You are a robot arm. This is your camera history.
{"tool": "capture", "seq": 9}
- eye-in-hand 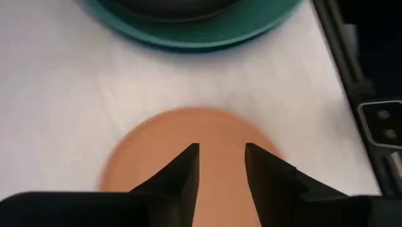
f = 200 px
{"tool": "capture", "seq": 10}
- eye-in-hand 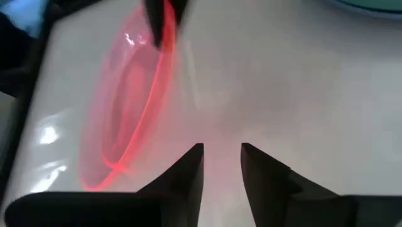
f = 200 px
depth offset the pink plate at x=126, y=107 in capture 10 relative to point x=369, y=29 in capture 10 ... 75mm
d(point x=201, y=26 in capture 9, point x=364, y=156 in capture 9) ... 216mm
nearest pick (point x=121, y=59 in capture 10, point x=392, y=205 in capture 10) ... Point x=392, y=205 in capture 10
